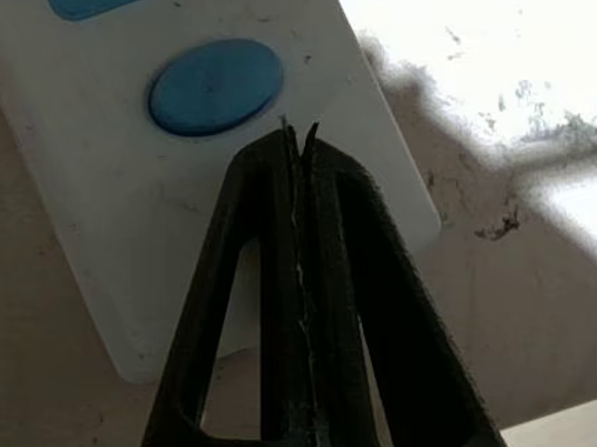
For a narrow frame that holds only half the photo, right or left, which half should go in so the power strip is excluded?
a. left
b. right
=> b
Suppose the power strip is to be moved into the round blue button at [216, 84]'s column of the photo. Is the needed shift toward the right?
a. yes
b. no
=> a
